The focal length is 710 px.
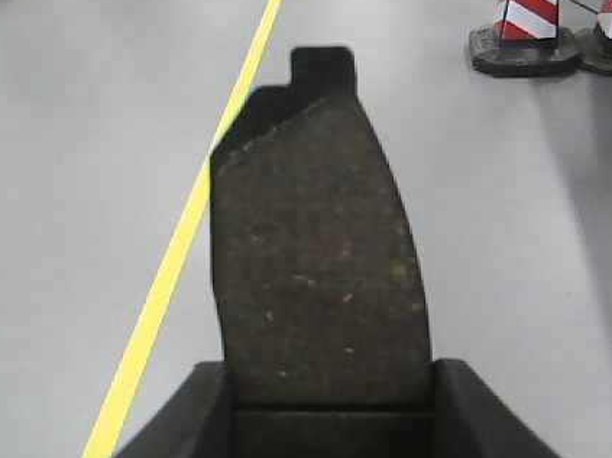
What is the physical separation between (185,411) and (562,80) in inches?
98.69

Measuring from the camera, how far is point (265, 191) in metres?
0.12

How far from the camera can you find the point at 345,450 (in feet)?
0.41

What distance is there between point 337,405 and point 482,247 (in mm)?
1666

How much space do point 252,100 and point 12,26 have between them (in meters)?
3.45

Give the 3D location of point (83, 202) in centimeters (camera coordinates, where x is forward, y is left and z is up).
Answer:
(202.7, 61.9, 7.2)

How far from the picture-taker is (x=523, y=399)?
4.459 feet

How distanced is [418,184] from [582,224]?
44.0cm

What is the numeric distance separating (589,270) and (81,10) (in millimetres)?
2606

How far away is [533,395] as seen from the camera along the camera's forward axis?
136.9 cm

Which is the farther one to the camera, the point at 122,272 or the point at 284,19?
the point at 284,19

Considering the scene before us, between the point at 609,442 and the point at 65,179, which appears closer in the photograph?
the point at 609,442

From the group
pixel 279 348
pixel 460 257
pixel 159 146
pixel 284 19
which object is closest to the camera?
pixel 279 348

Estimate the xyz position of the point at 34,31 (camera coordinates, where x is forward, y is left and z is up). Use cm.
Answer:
(314.8, 116.4, 85.1)

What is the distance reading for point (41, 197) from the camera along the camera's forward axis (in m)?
2.07

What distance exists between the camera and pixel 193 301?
1.65m

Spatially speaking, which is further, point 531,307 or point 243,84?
point 243,84

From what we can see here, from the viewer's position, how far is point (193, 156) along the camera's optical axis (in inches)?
85.56

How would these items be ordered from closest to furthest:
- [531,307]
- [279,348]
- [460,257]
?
[279,348]
[531,307]
[460,257]

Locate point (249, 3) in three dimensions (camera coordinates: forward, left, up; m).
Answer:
(3.203, 0.248, 0.999)

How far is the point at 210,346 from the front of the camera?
1525 millimetres

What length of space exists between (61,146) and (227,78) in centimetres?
64.0

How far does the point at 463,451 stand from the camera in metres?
0.10
